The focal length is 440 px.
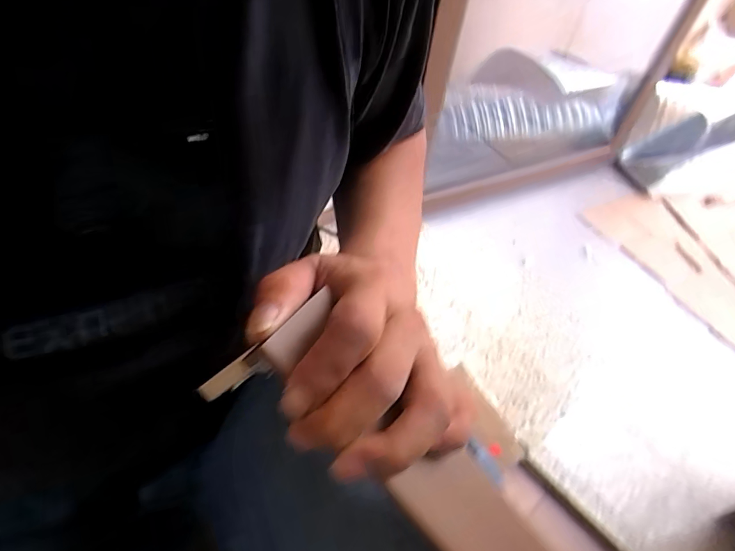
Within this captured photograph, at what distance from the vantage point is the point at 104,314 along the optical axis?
0.811ft

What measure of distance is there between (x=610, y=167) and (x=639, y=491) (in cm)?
110.1

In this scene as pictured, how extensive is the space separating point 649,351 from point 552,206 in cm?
45.1

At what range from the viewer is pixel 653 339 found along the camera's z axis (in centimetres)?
108.2

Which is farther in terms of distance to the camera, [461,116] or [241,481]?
[461,116]

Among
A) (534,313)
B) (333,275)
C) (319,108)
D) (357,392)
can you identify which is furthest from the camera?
(534,313)

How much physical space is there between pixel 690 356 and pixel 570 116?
711 millimetres

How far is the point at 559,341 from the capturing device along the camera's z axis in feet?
2.910

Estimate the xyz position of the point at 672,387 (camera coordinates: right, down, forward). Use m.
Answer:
(0.746, 0.274, 1.083)

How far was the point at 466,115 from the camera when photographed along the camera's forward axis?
49.68 inches

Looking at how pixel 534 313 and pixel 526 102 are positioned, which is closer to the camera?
pixel 534 313

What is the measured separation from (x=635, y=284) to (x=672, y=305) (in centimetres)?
11.1

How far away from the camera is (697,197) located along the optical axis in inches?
51.40

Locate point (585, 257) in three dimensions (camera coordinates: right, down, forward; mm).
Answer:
(555, -47, 1122)

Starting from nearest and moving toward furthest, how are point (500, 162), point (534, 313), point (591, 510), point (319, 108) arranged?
1. point (319, 108)
2. point (591, 510)
3. point (534, 313)
4. point (500, 162)

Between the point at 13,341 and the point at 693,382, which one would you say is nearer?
the point at 13,341

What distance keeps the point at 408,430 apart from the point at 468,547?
0.229ft

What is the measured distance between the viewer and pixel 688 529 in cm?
63.1

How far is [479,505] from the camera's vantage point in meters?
0.222

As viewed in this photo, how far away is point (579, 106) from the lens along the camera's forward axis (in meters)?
1.335

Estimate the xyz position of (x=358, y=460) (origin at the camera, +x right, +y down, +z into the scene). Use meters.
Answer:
(-0.004, 0.076, 0.181)

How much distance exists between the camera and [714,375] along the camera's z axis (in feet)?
3.198

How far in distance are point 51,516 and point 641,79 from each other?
4.671 feet
